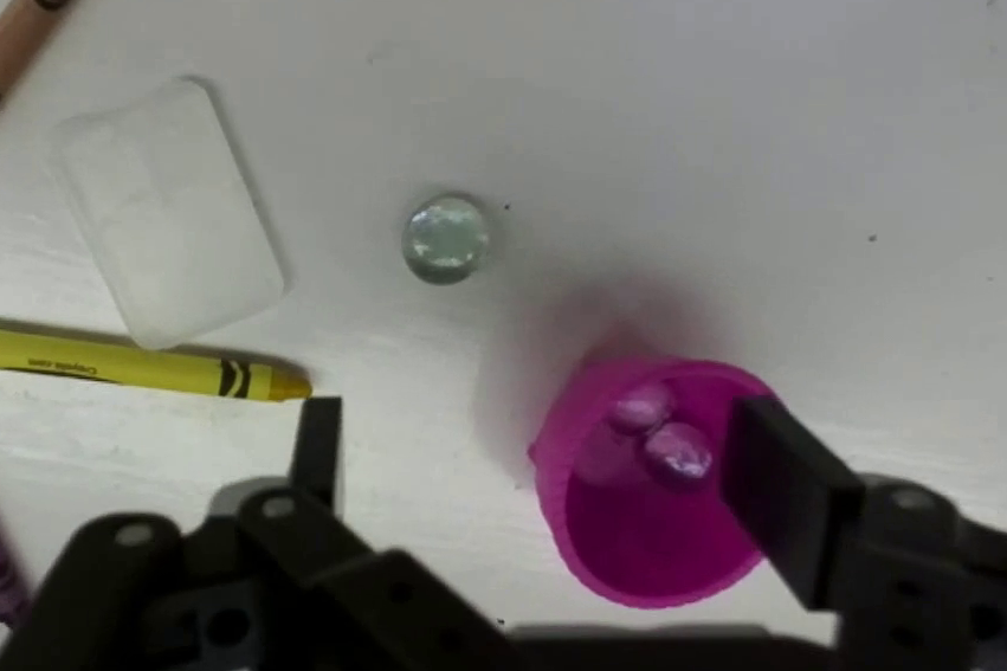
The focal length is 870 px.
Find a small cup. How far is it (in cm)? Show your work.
Location: (627, 522)
Opposite edges: (639, 607), (655, 358)
Size in the image = √((655 - 639)² + (607 - 358)²) = 250 px
Actual size ≈ 5.9 cm
Distance from the camera = focal length · actual size / size in the image = 870 · 5.9 / 250 = 20.5 cm
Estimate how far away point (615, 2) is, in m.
0.200
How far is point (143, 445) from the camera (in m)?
0.209
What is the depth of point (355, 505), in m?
0.223
